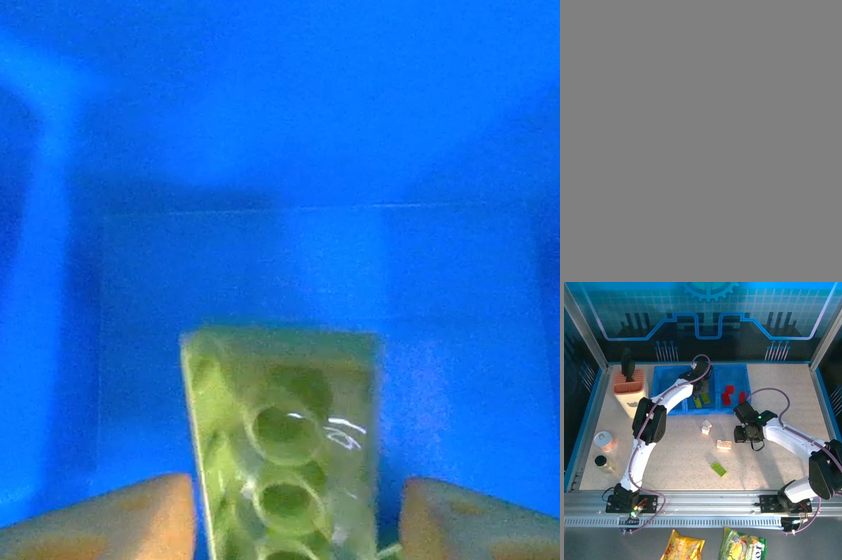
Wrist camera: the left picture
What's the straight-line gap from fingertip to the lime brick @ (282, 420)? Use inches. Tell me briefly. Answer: I'd put it at 0.6 inches.
